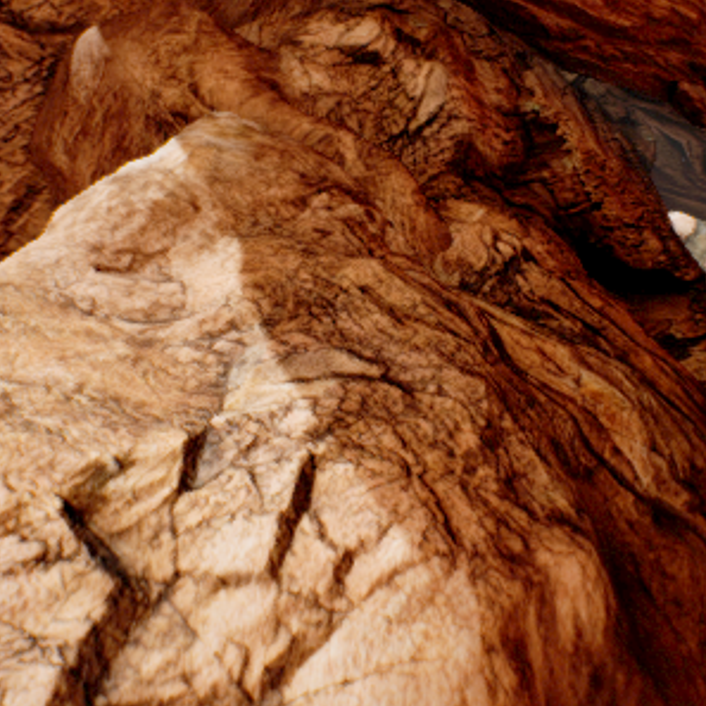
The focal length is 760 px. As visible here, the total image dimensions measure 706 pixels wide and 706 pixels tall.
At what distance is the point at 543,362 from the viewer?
30.9 ft

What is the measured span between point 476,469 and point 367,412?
108cm

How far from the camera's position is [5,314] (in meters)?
8.26

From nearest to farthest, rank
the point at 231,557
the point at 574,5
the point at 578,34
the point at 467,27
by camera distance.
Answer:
the point at 231,557 < the point at 574,5 < the point at 578,34 < the point at 467,27

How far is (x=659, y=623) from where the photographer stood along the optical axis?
266 inches

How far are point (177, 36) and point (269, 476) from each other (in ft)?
28.5

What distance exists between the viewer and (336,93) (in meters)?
12.4

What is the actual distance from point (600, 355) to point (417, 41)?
6873mm

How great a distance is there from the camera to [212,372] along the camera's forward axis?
7557mm

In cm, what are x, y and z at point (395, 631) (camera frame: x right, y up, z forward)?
(33, -189, 578)

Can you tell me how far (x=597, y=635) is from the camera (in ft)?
20.5

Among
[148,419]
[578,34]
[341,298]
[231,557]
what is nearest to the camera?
[231,557]

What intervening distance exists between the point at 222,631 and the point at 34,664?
1319 millimetres

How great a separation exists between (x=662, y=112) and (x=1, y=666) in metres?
15.9

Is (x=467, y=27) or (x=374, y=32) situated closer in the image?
(x=374, y=32)

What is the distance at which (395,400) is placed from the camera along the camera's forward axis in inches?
285

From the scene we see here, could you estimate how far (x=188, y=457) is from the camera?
22.5 feet

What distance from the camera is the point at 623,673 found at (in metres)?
6.20

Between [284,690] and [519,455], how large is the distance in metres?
2.81

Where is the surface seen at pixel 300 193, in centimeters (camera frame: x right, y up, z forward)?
(-70, 224, 1034)

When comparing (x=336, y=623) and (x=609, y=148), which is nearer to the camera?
(x=336, y=623)

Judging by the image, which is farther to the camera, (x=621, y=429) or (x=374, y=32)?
(x=374, y=32)

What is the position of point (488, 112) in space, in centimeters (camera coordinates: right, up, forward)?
(248, 439, 1316)
